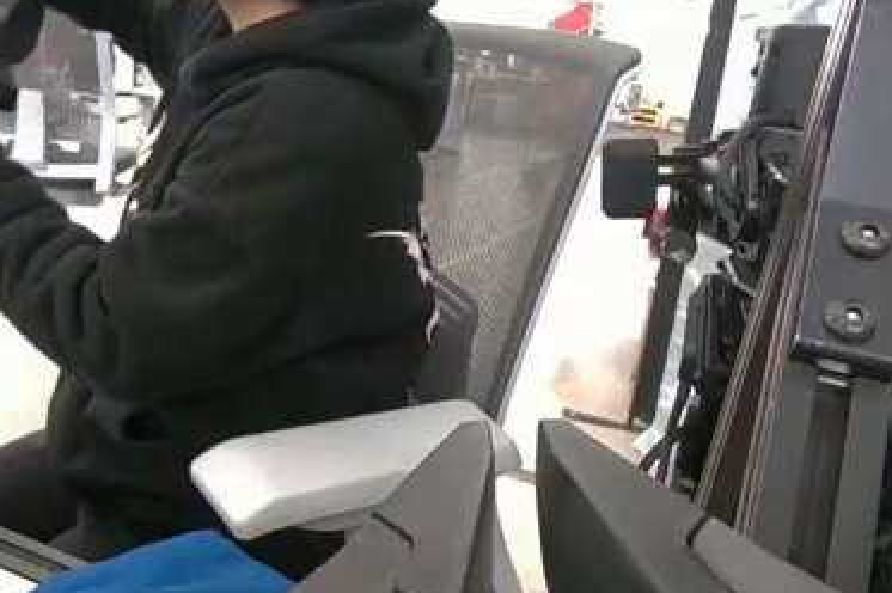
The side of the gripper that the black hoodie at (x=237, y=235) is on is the left.
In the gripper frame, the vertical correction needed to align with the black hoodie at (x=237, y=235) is 51 millimeters down.
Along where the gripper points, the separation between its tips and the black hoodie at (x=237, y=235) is 325 millimeters.
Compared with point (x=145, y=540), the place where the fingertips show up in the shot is higher.
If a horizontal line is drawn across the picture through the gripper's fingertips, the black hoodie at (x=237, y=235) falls above it.
